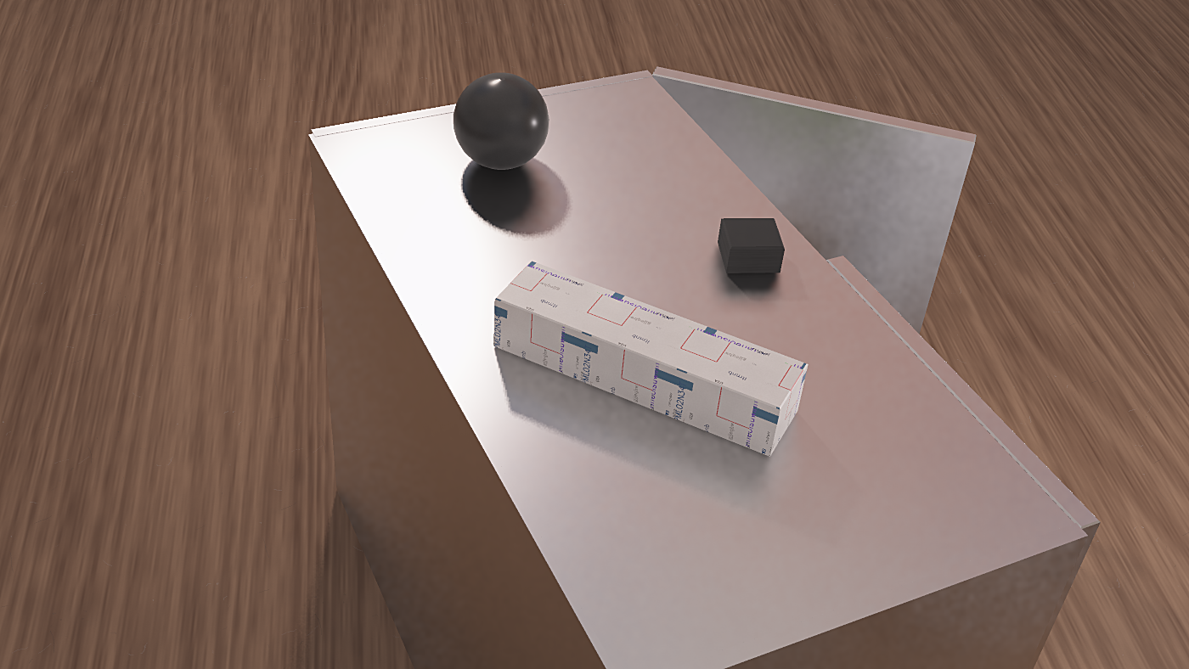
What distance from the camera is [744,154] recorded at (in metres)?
1.097

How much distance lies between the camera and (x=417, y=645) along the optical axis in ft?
3.425

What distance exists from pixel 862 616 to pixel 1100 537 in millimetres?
649

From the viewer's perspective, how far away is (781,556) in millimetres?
703

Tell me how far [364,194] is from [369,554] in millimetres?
355

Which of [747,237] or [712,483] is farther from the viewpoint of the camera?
[747,237]

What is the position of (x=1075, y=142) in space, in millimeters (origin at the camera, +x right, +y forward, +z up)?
(625, 1765, 250)

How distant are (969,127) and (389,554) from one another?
1.062 metres

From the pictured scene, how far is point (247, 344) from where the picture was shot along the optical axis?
1.357 metres

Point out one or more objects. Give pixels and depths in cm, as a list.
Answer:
- box [650, 356]: 75.8 cm
- ball [501, 120]: 91.1 cm

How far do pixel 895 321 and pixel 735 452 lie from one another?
0.545 feet

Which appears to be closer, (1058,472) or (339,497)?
(339,497)

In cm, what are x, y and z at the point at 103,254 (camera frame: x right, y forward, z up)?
(-52.5, 145.1, 8.6)

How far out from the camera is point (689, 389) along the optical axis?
756 mm

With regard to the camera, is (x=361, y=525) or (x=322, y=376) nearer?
(x=361, y=525)

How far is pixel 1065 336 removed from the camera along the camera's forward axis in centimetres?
145.5

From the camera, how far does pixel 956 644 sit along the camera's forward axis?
0.741 metres

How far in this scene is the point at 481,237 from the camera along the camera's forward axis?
0.896 m
